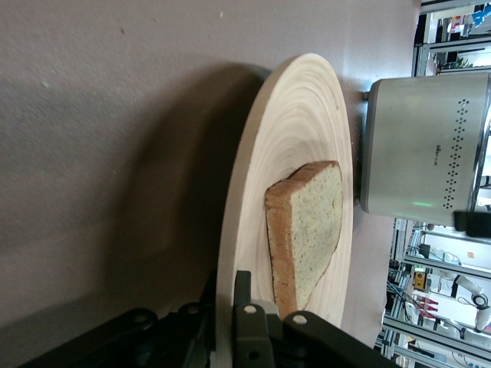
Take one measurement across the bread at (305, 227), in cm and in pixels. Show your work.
True span ~ 11.3 cm
Edge pixels: (301, 167), (311, 292)
Span in pixels = sqrt((311 - 301)**2 + (292 - 167)**2) = 125 px
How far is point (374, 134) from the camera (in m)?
0.496
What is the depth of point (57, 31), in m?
0.111
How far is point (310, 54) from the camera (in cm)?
20.1
